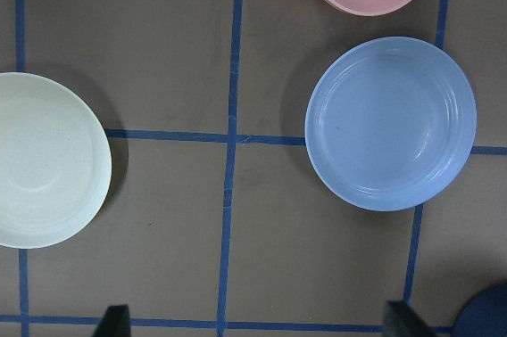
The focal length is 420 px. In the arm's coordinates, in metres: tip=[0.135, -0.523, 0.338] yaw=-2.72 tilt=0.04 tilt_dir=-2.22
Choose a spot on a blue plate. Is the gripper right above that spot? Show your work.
Blue plate: pixel (391, 123)
Going straight down, the gripper lands at: (223, 185)
Gap right in the picture ≈ 0.202 m
Gap up in the picture ≈ 0.071 m
Picture right, in the arm's axes = (cos(yaw), sin(yaw)) = (cos(-2.72), sin(-2.72)) = (-0.912, -0.409)
Picture up, in the arm's axes = (-sin(yaw), cos(yaw)) = (0.409, -0.912)
Move = gap right * picture right + gap up * picture up = 0.202 * (-0.912, -0.409) + 0.071 * (0.409, -0.912) = (-0.155, -0.147) m
Goal = tip + move = (0.135, -0.523) + (-0.155, -0.147) = (-0.020, -0.670) m
Distance to move = sqrt((-0.155)^2 + (-0.147)^2) = 0.214 m
Lined up (within 0.02 m)? 0.214 >= 0.02, so no
